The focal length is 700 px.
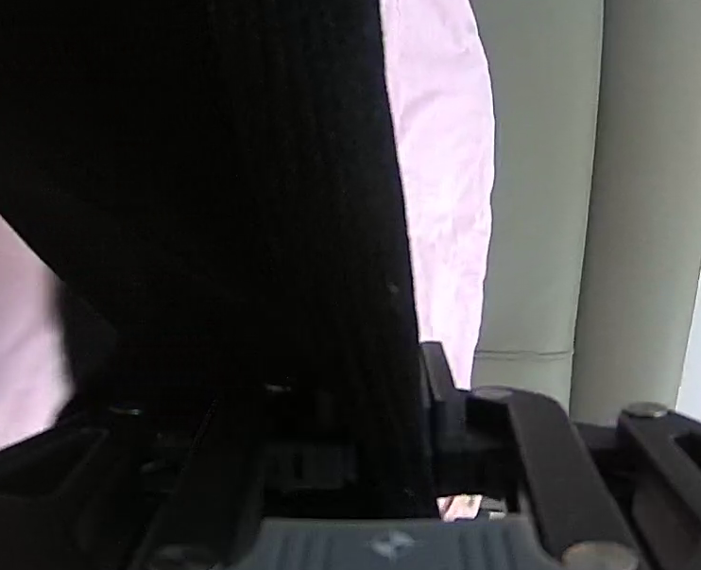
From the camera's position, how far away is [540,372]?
42.88 inches

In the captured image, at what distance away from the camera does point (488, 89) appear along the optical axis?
79.1 centimetres

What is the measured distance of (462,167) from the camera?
2.449ft

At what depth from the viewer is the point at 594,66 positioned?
3.316 feet

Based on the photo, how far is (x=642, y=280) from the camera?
1.07m

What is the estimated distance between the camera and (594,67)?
1.01 m

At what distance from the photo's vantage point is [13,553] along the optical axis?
0.06 metres

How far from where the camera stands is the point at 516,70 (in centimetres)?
97.7
